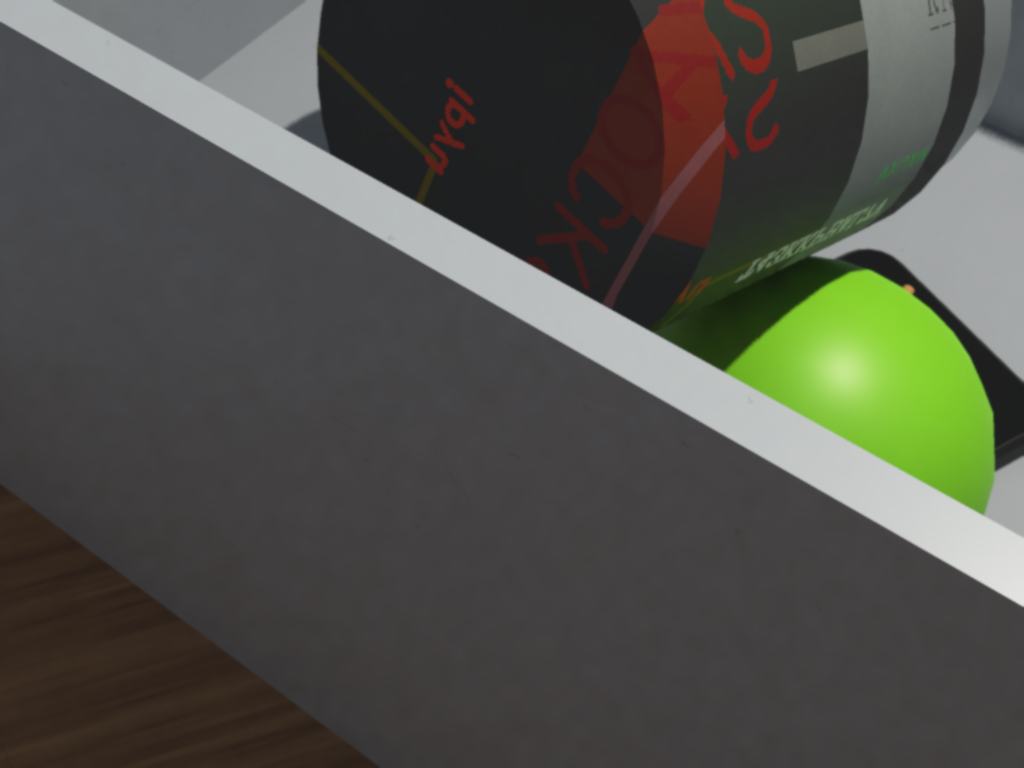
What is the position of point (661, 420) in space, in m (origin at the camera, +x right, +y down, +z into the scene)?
(0.016, 0.004, 0.158)

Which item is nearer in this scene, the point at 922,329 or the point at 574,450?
the point at 574,450

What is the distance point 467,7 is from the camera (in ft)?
0.730

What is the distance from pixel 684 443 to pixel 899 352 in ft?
0.398

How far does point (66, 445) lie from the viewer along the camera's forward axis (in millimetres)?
301

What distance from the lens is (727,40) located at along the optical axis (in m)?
0.205

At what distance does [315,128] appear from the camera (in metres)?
0.427

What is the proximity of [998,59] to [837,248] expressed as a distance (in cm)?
12.4

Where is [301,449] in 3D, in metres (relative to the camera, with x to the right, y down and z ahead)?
(-0.032, 0.010, 0.226)

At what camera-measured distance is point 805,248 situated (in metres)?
0.252

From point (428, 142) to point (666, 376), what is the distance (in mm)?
93

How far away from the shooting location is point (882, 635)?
0.521 ft

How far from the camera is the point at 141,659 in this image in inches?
12.85

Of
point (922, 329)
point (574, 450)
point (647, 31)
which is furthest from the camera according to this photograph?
point (922, 329)

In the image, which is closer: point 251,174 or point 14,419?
point 251,174

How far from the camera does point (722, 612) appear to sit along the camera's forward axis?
0.177 m

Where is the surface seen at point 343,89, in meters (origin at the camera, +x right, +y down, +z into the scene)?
(-0.028, -0.049, 0.247)

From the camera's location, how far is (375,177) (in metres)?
0.248

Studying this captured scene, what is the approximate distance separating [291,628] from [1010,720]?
16.3cm

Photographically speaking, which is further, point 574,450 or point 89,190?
point 89,190

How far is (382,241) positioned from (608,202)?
5.5cm

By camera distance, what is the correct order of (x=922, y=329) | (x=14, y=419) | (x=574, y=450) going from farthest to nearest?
(x=14, y=419) > (x=922, y=329) > (x=574, y=450)

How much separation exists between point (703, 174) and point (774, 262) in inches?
1.59
